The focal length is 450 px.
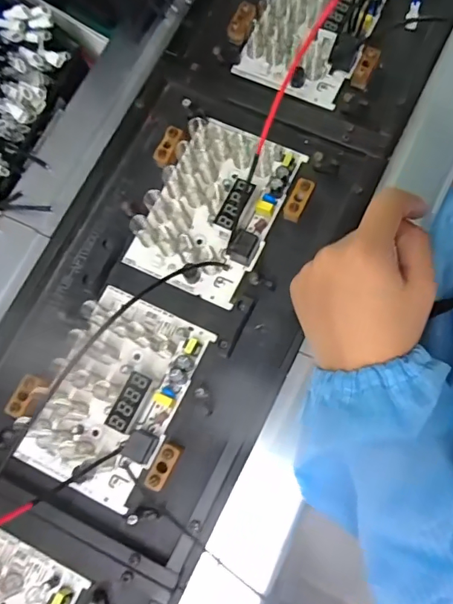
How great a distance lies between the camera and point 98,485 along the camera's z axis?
0.303 meters

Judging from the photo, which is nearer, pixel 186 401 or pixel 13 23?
pixel 186 401

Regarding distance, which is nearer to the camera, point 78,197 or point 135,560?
point 135,560

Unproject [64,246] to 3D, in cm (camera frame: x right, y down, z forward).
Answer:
(-12.0, -3.9, 36.1)

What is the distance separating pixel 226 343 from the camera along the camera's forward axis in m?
0.313

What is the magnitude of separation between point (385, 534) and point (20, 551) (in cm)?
23.9

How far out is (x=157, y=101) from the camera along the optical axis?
390 millimetres

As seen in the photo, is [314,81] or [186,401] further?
[314,81]

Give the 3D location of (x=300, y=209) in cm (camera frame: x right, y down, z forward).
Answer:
(5.6, -6.5, 34.0)

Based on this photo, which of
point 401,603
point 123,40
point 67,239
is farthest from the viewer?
point 123,40

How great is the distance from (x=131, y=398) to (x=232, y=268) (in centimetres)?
11.8

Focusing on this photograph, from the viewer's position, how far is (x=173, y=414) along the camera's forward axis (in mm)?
312

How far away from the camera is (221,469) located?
0.964 ft

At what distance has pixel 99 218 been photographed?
36.2 centimetres

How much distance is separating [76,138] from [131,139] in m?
0.044

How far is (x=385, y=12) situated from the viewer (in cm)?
39.8

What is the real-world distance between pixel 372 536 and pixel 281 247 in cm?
20.9

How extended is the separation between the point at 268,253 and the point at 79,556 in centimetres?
24.7

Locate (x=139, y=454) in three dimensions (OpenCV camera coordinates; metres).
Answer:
(-0.056, 0.102, 0.292)

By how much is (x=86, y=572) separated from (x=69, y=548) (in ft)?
0.064

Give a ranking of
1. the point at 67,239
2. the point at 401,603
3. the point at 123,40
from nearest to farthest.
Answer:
the point at 401,603 → the point at 67,239 → the point at 123,40

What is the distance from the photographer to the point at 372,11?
40.0cm

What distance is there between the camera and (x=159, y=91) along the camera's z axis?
390mm
